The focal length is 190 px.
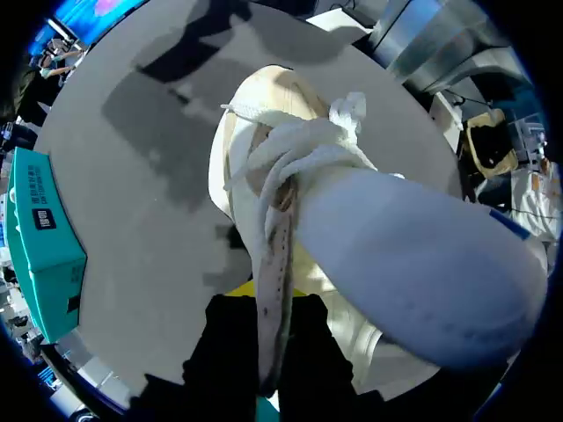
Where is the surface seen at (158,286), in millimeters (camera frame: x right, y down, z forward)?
(-164, 106, 209)

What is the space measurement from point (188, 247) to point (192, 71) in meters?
0.262

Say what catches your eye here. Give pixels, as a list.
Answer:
- shoe tongue [274, 229]

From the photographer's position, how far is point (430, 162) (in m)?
0.224

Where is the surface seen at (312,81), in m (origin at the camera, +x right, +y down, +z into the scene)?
(0.053, -0.184, 0.215)

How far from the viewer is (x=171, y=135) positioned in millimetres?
207

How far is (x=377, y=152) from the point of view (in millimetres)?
219

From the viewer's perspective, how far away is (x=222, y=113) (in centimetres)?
21.0

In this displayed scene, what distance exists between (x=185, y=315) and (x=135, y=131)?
0.924 feet

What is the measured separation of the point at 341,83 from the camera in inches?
8.54

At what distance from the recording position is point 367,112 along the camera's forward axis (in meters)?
0.219

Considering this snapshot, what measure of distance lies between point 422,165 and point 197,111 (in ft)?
1.137

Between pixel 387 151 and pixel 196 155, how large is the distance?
257 millimetres

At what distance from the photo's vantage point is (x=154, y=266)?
0.208 m

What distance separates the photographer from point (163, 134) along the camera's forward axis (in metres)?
0.206
